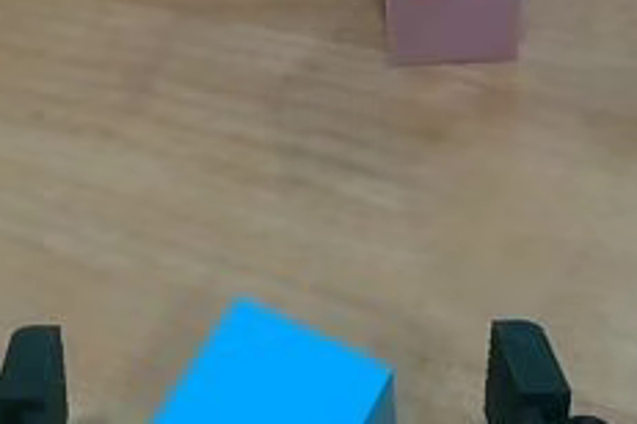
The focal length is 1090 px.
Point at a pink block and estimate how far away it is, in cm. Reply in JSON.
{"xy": [461, 15], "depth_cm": 24.5}
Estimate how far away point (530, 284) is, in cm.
21.3
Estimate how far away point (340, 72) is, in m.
0.26
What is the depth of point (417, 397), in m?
0.20
